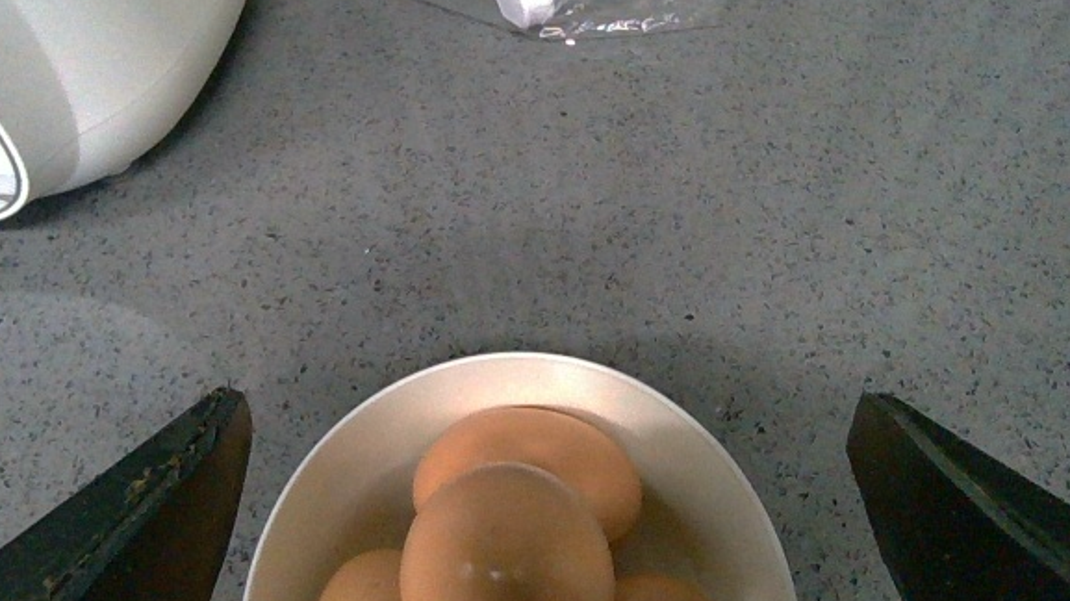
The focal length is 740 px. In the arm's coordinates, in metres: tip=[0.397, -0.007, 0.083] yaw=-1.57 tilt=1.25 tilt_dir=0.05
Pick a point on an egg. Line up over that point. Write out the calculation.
Egg: pixel (509, 566)
Where the gripper would land: (554, 530)
Gap right in the picture: about -0.009 m
Gap up in the picture: about -0.006 m
Picture right, in the arm's axes = (cos(yaw), sin(yaw)) = (cos(-1.57), sin(-1.57)) = (0.001, -1.000)
Picture up, in the arm's axes = (-sin(yaw), cos(yaw)) = (1.000, 0.001)
Move = gap right * picture right + gap up * picture up = -0.009 * (0.001, -1.000) + (-0.006) * (1.000, 0.001) = (-0.006, 0.009) m
Goal = tip + move = (0.397, -0.007) + (-0.006, 0.009) = (0.391, 0.002) m
Distance to move = sqrt((-0.006)^2 + 0.009^2) = 0.011 m
Already lined up (within 0.02 m)? 0.011 < 0.02, so yes
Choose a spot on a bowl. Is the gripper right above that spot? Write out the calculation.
Bowl: pixel (703, 529)
Where the gripper would land: (554, 530)
Gap right in the picture: about 0.033 m
Gap up in the picture: about 0.015 m
Picture right, in the arm's axes = (cos(yaw), sin(yaw)) = (cos(-1.57), sin(-1.57)) = (0.001, -1.000)
Picture up, in the arm's axes = (-sin(yaw), cos(yaw)) = (1.000, 0.001)
Move = gap right * picture right + gap up * picture up = 0.033 * (0.001, -1.000) + 0.015 * (1.000, 0.001) = (0.015, -0.033) m
Goal = tip + move = (0.397, -0.007) + (0.015, -0.033) = (0.412, -0.040) m
Distance to move = sqrt(0.015^2 + (-0.033)^2) = 0.036 m
Lined up (within 0.02 m)? 0.036 >= 0.02, so no
